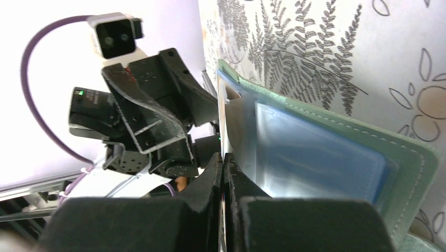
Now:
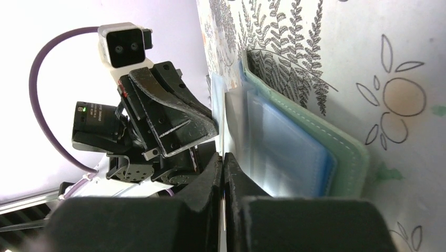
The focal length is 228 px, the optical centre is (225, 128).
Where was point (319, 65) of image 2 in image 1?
[349, 70]
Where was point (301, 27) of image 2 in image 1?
[333, 34]
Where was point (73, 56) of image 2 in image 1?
[67, 44]
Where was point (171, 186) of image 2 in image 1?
[169, 180]
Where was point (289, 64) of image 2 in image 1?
[313, 67]
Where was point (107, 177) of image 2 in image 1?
[103, 168]
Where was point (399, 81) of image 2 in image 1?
[436, 88]
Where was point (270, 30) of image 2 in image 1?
[294, 34]
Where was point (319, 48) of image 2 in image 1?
[351, 55]
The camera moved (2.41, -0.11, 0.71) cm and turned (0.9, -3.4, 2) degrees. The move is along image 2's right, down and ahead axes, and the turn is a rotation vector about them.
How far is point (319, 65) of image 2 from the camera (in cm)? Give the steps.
In image 1: (349, 70)
Lens distortion: small
Corrected for the turn = (349, 70) rotated by (-0.9, 3.4, -2) degrees = (364, 67)
Shift in x = 364 - 319 = 45 px
Pixels from centre = 364 - 225 = 139 px
Depth = (focal length × move right - pixels from centre × move ahead) / shift = (228 × 2.41 - 139 × 0.71) / 45 = (549.48 - 98.69) / 45 = 450.79 / 45 = 10.0 cm
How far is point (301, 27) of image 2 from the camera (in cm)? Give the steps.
In image 1: (333, 34)
Lens distortion: small
Corrected for the turn = (333, 34) rotated by (-0.9, 3.4, -2) degrees = (346, 31)
Shift in x = 346 - 301 = 45 px
Pixels from centre = 346 - 225 = 121 px
Depth = (focal length × move right - pixels from centre × move ahead) / shift = (228 × 2.41 - 121 × 0.71) / 45 = (549.48 - 85.91) / 45 = 463.57 / 45 = 10.3 cm
